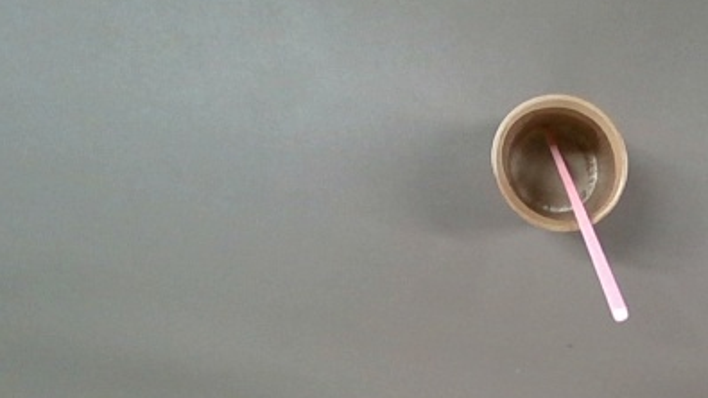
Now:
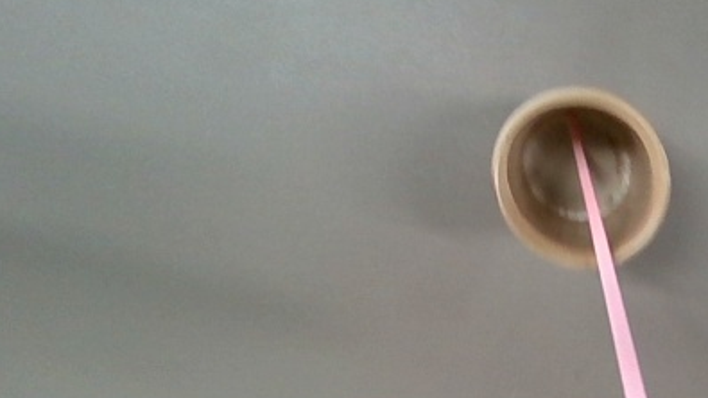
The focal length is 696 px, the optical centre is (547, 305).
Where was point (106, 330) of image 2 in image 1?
[164, 345]
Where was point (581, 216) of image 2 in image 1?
[561, 206]
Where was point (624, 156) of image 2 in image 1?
[592, 158]
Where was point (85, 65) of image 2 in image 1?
[143, 122]
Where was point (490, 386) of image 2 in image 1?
[498, 362]
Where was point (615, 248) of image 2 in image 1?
[592, 216]
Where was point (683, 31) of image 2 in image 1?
[630, 55]
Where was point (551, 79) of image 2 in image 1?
[527, 101]
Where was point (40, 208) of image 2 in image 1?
[106, 245]
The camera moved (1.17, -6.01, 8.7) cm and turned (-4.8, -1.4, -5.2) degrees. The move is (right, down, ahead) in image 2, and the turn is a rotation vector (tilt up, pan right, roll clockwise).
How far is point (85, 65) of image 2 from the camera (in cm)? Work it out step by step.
Match in image 1: (143, 122)
Lens distortion: too large to triangulate
Depth by eye ≈ 43.9 cm
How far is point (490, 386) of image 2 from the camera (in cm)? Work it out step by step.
Match in image 1: (498, 362)
Lens distortion: small
Without the rotation = (498, 362) rotated by (4.8, 1.4, 5.2) degrees = (513, 300)
Parallax in y = 300 - 386 = -86 px
Pixels from centre = 300 - 305 = -5 px
Depth = (focal length · move down - pixels from centre · move ahead) / parallax = (696 · (-6.01) - (-5) · 8.7) / (-86) = (-4182.96 - (-43.5)) / (-86) = -4139.46 / (-86) = 48.1 cm
